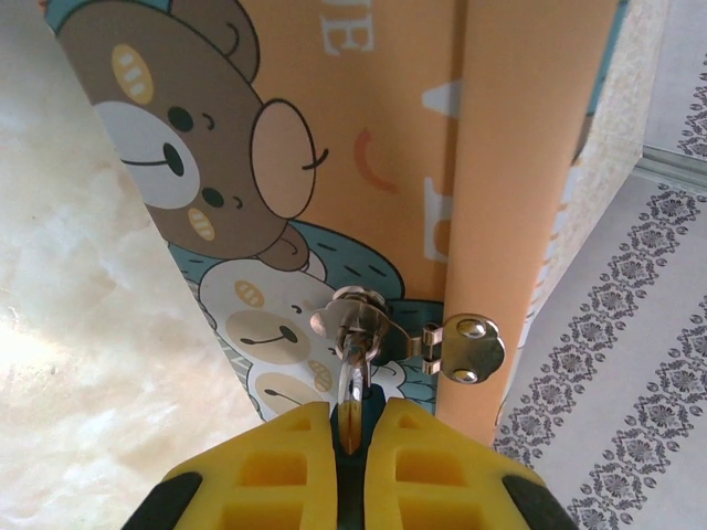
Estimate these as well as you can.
<question>Give me the depth of the spot at (445, 447). (in metres) Answer in a sentence.</question>
<answer>The depth of the spot at (445, 447) is 0.072 m.</answer>
<question>How far does the camera sit from the spot at (265, 85), in metres? Answer in a sentence.</question>
<answer>The spot at (265, 85) appears at a camera distance of 0.063 m.</answer>
<question>What's the distance from my viewpoint to the spot at (343, 467), in metres? Answer in a sentence.</question>
<answer>From the lens, the spot at (343, 467) is about 0.074 m away.</answer>
<question>If I'm looking through this camera, how far away is the spot at (562, 402), in metres? Answer in a sentence.</question>
<answer>The spot at (562, 402) sits 0.676 m from the camera.</answer>
